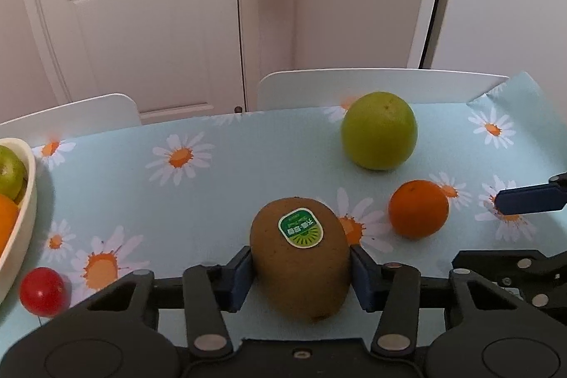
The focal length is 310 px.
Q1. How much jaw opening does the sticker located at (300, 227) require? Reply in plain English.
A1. I'd estimate 17 millimeters.

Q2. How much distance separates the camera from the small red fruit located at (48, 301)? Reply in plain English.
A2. Depth: 120 millimeters.

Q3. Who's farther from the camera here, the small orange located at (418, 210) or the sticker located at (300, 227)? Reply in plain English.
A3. The small orange is more distant.

